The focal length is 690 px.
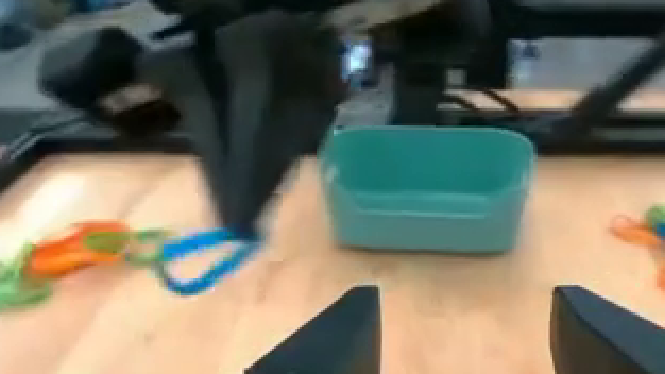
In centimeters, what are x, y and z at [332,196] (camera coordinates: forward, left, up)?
(48.5, -0.2, -0.7)

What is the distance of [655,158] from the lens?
23.76 inches

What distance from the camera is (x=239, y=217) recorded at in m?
0.249

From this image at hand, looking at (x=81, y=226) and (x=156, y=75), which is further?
(x=81, y=226)

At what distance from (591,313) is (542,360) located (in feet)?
1.051

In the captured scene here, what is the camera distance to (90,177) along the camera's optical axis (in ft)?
2.115

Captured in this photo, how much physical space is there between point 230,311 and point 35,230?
204 mm

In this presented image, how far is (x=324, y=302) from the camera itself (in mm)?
453

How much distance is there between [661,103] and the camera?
2.271ft

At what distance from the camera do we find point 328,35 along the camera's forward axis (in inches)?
10.29

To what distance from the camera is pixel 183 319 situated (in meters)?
0.449

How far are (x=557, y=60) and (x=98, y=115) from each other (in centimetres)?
76.7

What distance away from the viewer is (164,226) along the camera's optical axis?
21.93 inches

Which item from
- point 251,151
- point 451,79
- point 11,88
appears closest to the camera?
point 251,151

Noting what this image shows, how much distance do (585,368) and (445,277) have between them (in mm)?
384

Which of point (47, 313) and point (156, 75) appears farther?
point (47, 313)

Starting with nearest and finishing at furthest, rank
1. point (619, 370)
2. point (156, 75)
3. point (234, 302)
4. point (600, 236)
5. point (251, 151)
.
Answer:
point (619, 370) → point (251, 151) → point (156, 75) → point (234, 302) → point (600, 236)

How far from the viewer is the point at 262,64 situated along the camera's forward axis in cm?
25.2

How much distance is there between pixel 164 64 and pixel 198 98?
20 mm

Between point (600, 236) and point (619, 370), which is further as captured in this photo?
point (600, 236)

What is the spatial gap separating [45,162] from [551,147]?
47.4cm

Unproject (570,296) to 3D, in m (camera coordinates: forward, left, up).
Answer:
(0.099, -0.036, -0.016)

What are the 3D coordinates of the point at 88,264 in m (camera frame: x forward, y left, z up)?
(0.511, 0.172, -0.056)
